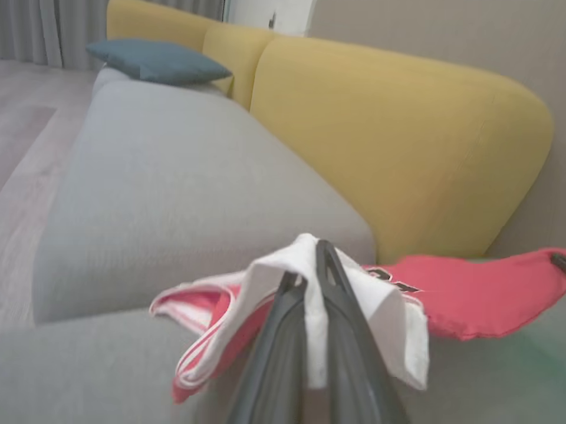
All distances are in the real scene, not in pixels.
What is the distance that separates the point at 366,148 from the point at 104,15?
3.16 m

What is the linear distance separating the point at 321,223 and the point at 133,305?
0.32 metres

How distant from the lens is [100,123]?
72.1cm

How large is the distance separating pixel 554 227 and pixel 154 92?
4.109ft

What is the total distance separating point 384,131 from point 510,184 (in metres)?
0.28

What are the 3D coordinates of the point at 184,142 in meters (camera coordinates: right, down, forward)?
(-0.219, -0.156, 0.675)

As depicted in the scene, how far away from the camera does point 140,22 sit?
84.11 inches

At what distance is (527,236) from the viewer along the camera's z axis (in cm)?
62.2

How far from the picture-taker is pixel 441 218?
52.9 cm

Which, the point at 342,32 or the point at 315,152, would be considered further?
the point at 342,32

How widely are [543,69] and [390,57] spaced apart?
35.1 cm

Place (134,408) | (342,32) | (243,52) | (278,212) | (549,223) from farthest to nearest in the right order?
(243,52)
(342,32)
(549,223)
(278,212)
(134,408)

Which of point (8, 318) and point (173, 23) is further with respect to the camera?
point (173, 23)

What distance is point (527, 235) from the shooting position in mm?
620

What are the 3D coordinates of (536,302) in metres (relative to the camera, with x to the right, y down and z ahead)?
(0.245, 0.087, 0.246)

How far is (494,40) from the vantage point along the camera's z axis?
0.70 metres

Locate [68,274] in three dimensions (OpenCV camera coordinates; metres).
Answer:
(-0.258, 0.075, 0.363)

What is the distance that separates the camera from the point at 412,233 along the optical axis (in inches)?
22.32

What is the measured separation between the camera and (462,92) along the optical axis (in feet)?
1.61

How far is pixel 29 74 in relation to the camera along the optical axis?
2.31 meters

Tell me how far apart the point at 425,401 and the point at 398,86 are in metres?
0.59

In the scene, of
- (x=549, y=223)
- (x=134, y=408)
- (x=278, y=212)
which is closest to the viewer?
(x=134, y=408)

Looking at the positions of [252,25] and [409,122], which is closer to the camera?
[409,122]
